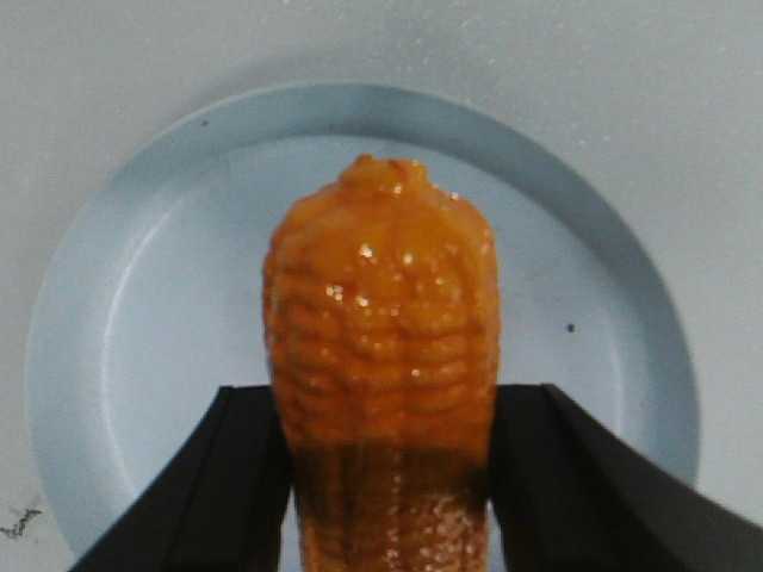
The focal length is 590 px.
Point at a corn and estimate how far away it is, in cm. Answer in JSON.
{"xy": [379, 294], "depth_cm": 8.7}
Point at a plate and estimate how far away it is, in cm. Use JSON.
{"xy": [147, 322], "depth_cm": 18.7}
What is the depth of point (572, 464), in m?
0.089
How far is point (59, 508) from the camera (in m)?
0.186
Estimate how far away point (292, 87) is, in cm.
16.5
